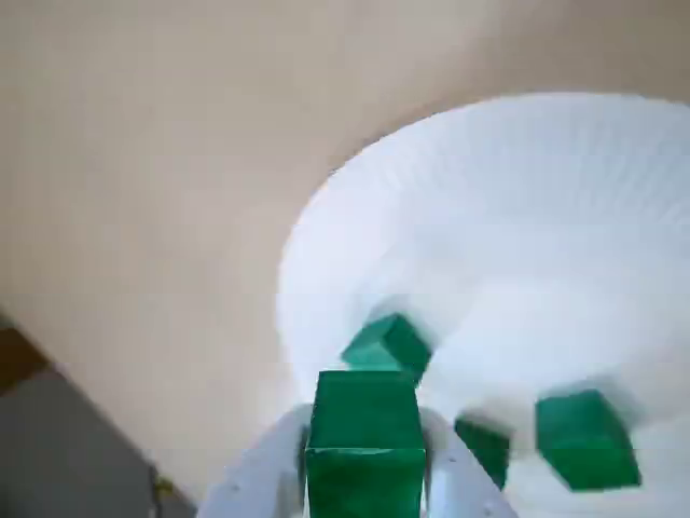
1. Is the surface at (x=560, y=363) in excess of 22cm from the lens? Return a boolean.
false
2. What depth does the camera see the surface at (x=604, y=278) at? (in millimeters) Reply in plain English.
Measured from the camera, the surface at (x=604, y=278) is 110mm away.
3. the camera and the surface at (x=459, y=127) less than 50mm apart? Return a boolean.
false
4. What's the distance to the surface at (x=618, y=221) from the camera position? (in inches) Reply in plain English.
The surface at (x=618, y=221) has a depth from the camera of 4.0in.
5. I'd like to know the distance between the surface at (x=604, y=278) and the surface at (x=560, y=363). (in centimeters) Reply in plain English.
The 3D distance between the surface at (x=604, y=278) and the surface at (x=560, y=363) comes to 3.3cm.
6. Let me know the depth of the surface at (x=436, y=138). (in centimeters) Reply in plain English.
In camera coordinates, the surface at (x=436, y=138) has a depth of 11.1cm.
